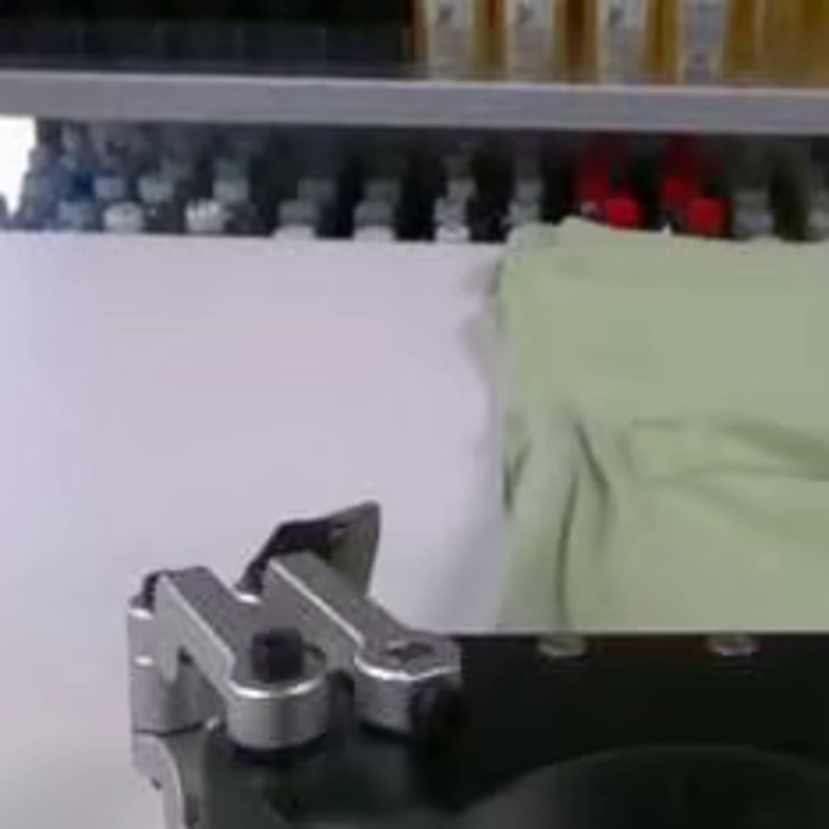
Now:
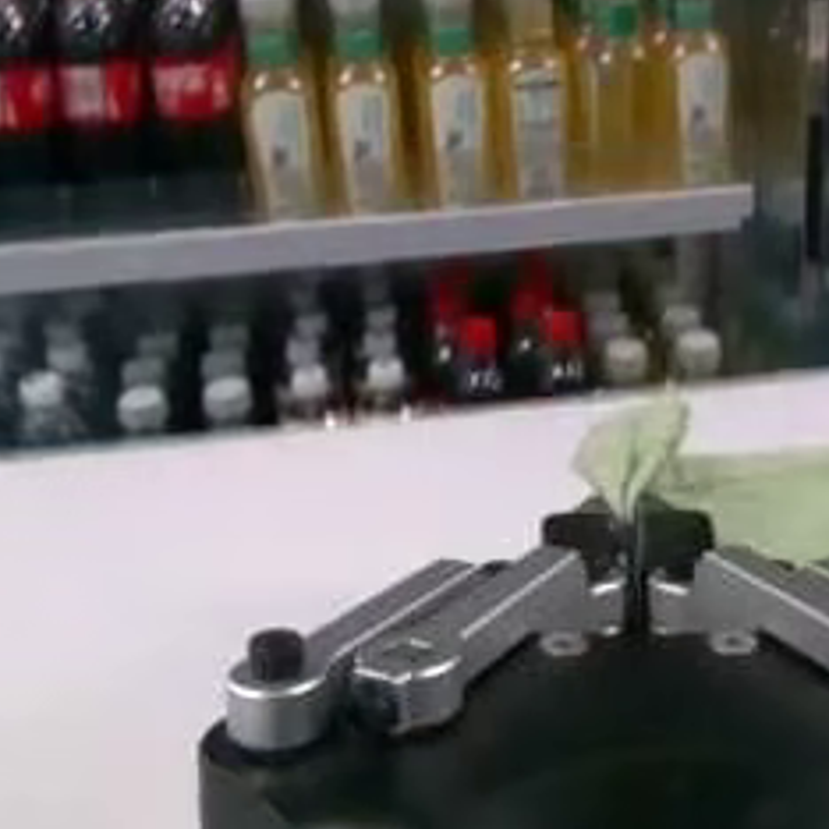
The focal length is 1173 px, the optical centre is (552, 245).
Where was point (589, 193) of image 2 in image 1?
[747, 83]
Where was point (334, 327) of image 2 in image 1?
[483, 194]
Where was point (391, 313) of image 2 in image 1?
[539, 186]
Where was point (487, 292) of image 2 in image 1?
[636, 174]
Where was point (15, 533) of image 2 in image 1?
[151, 302]
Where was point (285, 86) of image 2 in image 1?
out of view
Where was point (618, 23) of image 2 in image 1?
out of view
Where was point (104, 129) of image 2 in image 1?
out of view
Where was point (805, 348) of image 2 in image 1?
out of view
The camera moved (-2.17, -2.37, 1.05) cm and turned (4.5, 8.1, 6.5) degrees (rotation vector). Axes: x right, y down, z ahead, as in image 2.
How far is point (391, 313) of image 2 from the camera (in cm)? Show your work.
In image 1: (539, 186)
Lens distortion: small
Without the rotation = (539, 186) rotated by (-4.5, -8.1, -6.5) degrees = (371, 289)
Shift in y = 289 - 313 = -24 px
Pixels from centre = 289 - 245 = 44 px
Depth = (focal length * move down - pixels from centre * move ahead) / shift = (1173 * (-2.37) - 44 * 1.05) / (-24) = (-2780.01 - 46.2) / (-24) = -2826.21 / (-24) = 117.8 cm
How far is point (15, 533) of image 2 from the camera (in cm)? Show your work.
In image 1: (151, 302)
Lens distortion: small
Without the rotation = (151, 302) rotated by (-4.5, -8.1, -6.5) degrees = (-34, 459)
Shift in y = 459 - 533 = -74 px
Pixels from centre = 459 - 245 = 214 px
Depth = (focal length * move down - pixels from centre * move ahead) / shift = (1173 * (-2.37) - 214 * 1.05) / (-74) = (-2780.01 - 224.7) / (-74) = -3004.71 / (-74) = 40.6 cm
